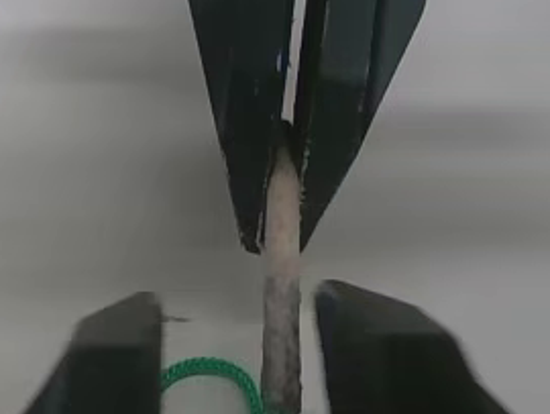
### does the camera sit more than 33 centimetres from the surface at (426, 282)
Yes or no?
no

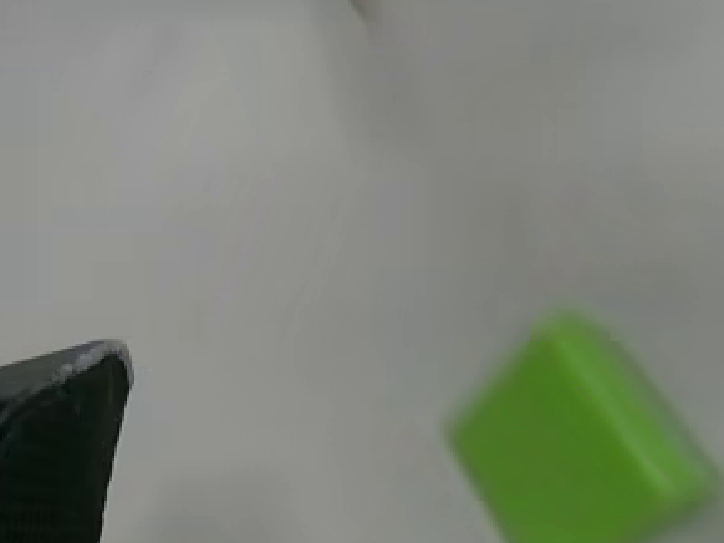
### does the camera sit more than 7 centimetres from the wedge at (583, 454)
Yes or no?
yes

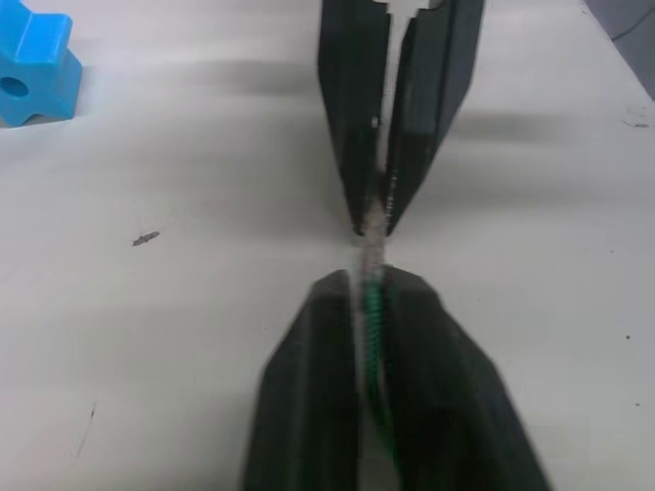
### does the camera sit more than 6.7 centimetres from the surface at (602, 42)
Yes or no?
yes

